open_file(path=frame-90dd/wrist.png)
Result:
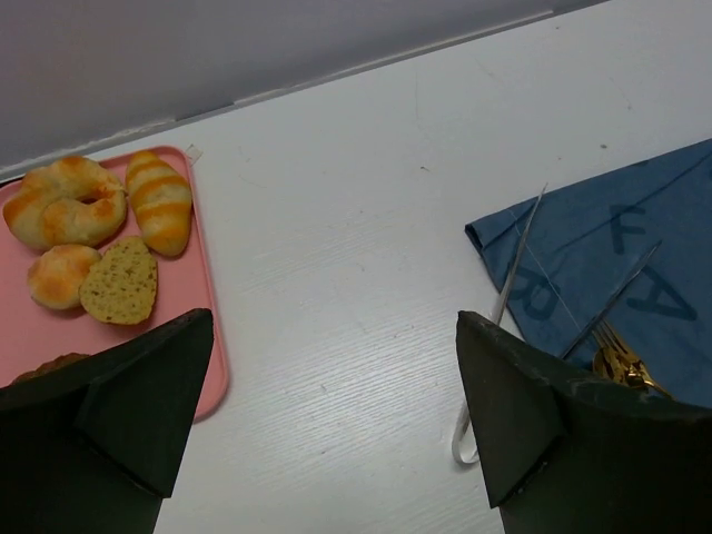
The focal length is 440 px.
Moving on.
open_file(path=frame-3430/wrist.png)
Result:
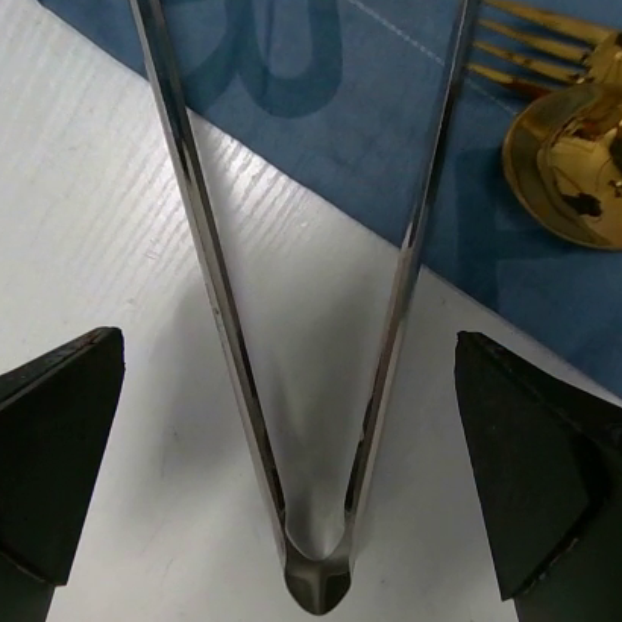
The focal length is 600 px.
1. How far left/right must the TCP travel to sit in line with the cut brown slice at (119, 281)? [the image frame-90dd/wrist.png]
Left by 0.206 meters
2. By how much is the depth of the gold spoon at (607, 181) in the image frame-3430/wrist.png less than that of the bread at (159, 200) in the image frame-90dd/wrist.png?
0.284 meters
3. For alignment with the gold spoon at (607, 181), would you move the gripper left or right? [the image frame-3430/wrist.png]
Right
